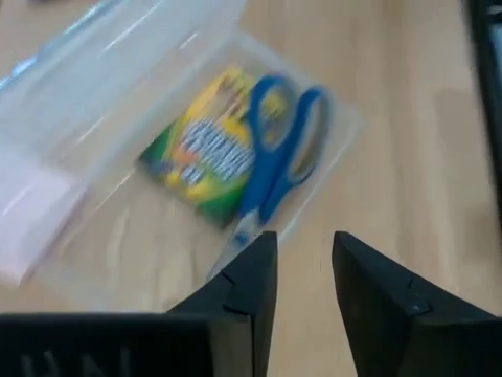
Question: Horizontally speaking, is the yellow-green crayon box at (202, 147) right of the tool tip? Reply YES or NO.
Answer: NO

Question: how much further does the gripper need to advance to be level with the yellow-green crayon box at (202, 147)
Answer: 13.6 centimetres ahead.

